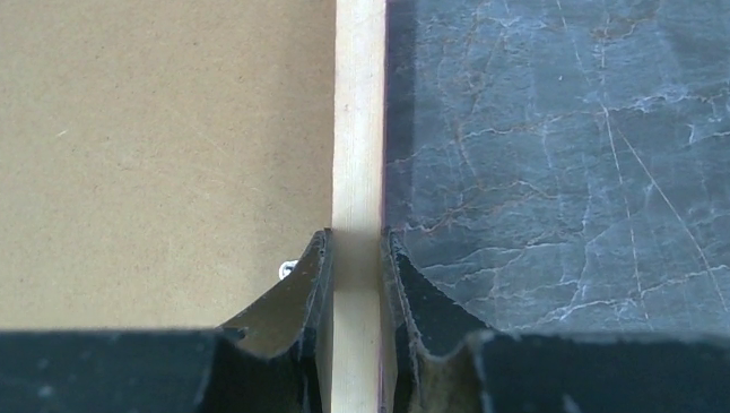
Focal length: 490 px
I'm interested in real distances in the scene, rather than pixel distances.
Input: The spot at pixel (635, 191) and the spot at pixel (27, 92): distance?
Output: As the crow flies, the spot at pixel (635, 191) to the spot at pixel (27, 92) is 8.4 inches.
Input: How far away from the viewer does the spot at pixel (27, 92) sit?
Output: The distance between the lens and the spot at pixel (27, 92) is 6.9 inches.
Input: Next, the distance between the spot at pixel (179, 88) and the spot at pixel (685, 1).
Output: The 3D distance between the spot at pixel (179, 88) and the spot at pixel (685, 1) comes to 6.8 inches.
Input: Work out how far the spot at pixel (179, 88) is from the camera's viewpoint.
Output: The distance between the lens and the spot at pixel (179, 88) is 6.7 inches.
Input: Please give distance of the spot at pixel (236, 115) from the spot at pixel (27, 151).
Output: The Euclidean distance from the spot at pixel (236, 115) to the spot at pixel (27, 151) measures 3.1 inches.
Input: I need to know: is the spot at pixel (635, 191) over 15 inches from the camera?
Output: No.
